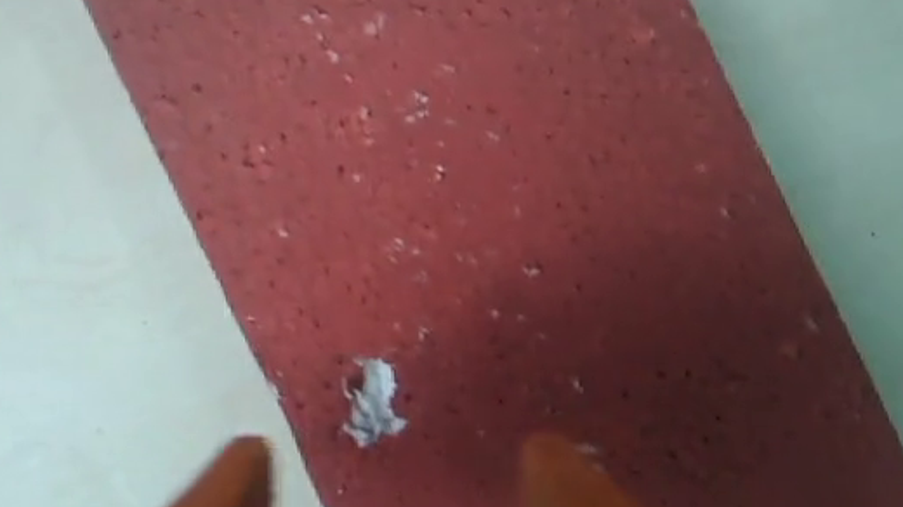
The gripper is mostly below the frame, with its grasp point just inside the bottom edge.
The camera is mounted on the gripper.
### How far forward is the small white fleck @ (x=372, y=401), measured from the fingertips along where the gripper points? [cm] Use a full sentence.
For the fingertips to be even with the small white fleck @ (x=372, y=401), the arm must advance 4.8 cm.

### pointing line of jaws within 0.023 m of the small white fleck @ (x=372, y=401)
Yes.

